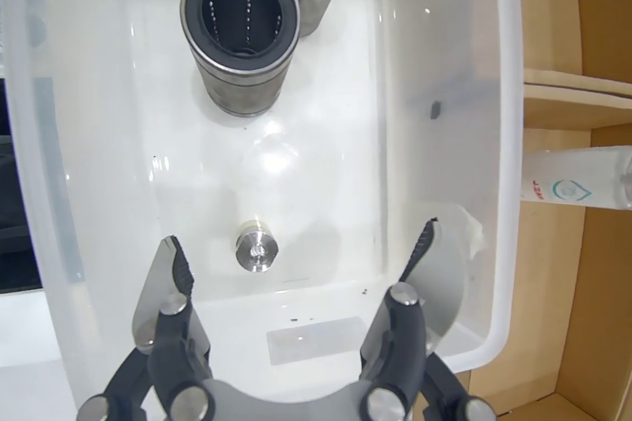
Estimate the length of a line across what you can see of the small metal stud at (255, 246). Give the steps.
Actual span ≈ 2.5 cm
Opposite edges: (236, 240), (277, 253)
Span in the image = √((277 - 236)² + (253 - 240)²) = 43 px
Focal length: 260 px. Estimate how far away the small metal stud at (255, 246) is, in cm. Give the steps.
Distance from the camera = focal length × actual span / span in the image = 260 × 2.5 / 43 = 15.1 cm
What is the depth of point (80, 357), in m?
0.096
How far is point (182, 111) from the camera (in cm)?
17.1
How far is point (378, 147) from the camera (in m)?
0.200
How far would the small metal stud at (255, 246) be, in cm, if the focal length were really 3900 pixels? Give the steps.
Distance from the camera = focal length × actual span / span in the image = 3900 × 2.5 / 43 = 226.7 cm
